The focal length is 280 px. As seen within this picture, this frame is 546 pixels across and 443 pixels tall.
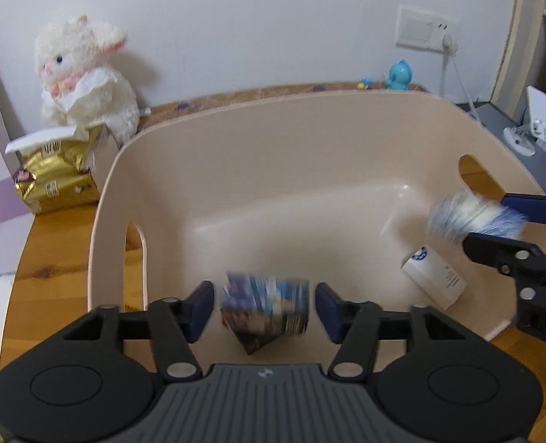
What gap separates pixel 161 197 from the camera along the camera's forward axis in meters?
0.224

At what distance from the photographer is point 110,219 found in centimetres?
14.8

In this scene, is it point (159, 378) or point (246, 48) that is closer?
point (159, 378)

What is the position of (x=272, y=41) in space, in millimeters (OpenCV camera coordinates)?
(1, -312, 421)

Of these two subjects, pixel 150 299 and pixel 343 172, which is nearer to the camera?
pixel 150 299

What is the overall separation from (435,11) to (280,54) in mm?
361

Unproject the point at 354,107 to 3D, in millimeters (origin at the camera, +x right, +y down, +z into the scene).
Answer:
(71, -99, 225)

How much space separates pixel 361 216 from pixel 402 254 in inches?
2.25

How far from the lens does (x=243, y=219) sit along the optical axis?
277mm

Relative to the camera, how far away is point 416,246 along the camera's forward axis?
25.1cm

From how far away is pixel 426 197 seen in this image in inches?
11.05

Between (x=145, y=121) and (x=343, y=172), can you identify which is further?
(x=145, y=121)

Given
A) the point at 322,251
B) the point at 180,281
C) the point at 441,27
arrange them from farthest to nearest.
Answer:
the point at 441,27 > the point at 322,251 > the point at 180,281

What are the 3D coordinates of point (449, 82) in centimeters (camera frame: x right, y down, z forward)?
(43.9, -34.0, 53.8)

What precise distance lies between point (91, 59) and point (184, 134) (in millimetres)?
258

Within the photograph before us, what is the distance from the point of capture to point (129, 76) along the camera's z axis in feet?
1.324

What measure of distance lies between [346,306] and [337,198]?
0.198m

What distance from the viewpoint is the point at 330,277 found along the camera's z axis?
23.9 centimetres

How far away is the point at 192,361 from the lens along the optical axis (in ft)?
0.210

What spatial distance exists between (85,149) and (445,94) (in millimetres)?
754

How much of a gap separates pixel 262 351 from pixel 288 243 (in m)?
0.103

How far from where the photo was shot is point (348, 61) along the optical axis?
0.474 metres

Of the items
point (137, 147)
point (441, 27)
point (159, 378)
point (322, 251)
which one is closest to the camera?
point (159, 378)
